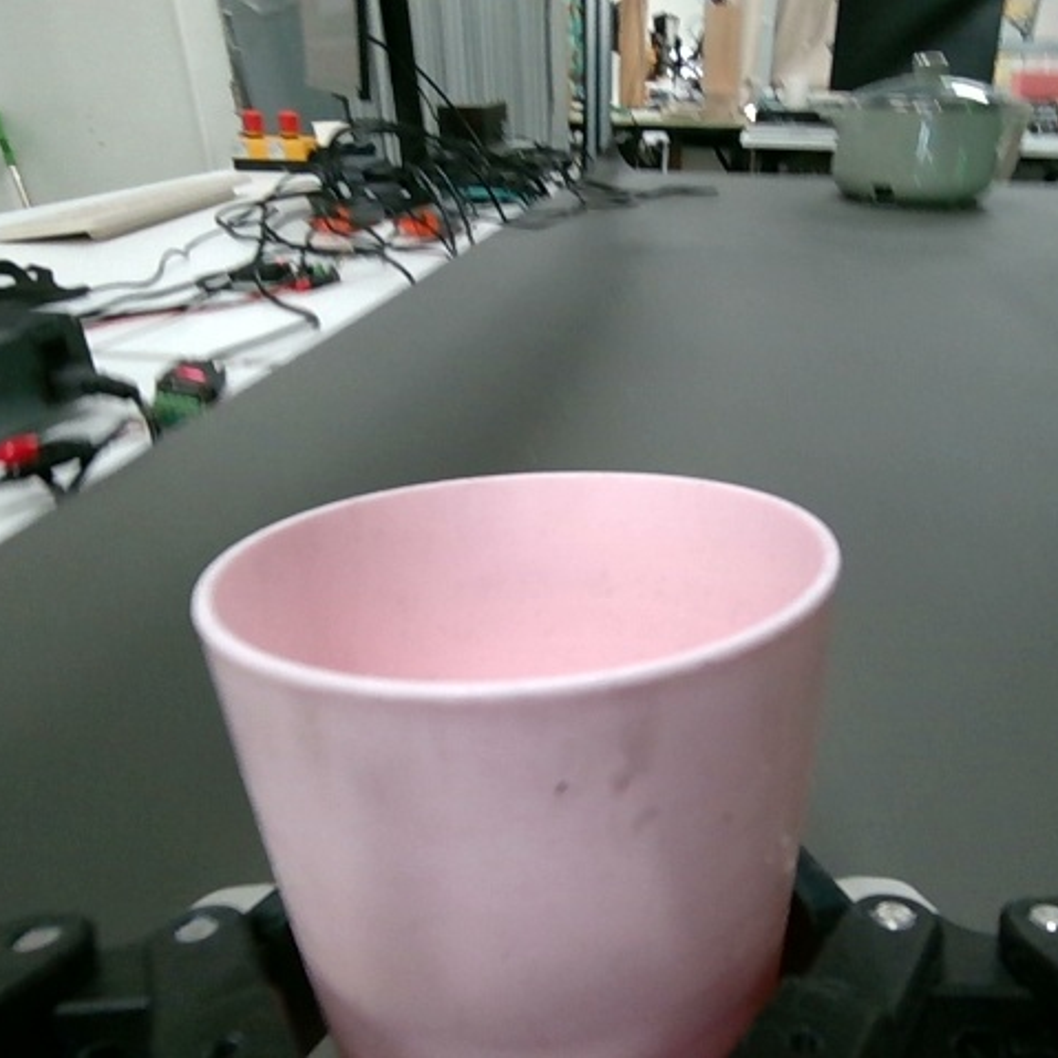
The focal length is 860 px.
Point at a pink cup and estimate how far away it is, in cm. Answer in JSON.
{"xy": [522, 699], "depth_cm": 8.6}
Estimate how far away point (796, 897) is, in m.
0.130
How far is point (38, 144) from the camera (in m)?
2.373
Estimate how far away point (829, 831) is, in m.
0.237
